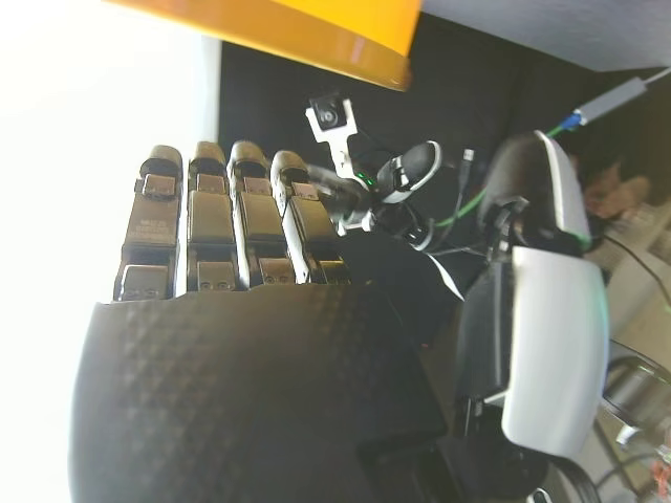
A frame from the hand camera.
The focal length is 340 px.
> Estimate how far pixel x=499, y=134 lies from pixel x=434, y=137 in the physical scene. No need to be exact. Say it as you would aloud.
one hundred eighty-two millimetres
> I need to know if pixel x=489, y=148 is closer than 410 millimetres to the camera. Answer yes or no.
no
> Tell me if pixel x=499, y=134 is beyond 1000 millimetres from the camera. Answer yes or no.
no
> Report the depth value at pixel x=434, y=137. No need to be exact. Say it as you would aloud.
seven hundred fifty-one millimetres
